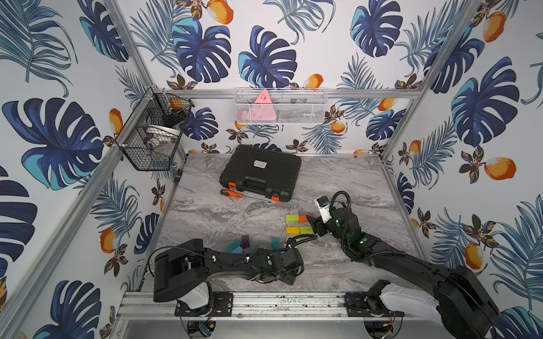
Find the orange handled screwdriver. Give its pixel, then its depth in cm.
(224, 192), 104.4 cm
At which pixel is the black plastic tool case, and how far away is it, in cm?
(272, 174), 104.3 cm
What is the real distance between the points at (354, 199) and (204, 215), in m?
0.736
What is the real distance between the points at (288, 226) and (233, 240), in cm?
25.1
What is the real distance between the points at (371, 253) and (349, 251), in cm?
6.4
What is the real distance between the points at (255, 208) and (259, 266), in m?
0.466
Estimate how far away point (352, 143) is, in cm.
123.0
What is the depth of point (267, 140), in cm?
120.3
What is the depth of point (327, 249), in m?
0.897
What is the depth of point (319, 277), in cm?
82.5
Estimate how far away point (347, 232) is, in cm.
63.3
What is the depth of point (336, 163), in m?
1.212
